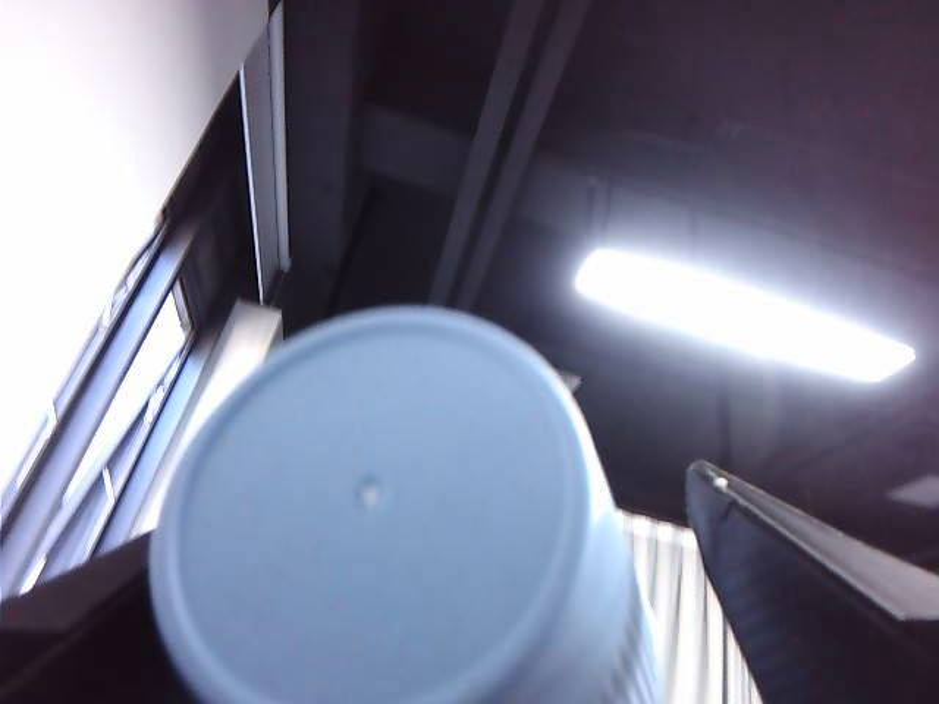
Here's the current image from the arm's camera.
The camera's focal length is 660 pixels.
How far is the pale cup at [366, 499] from where the picture was taken? -> About 7.7 cm
Which direction and how far sideways to align the fingertips with the pale cup at [366, 499]? -> 1.3 cm left
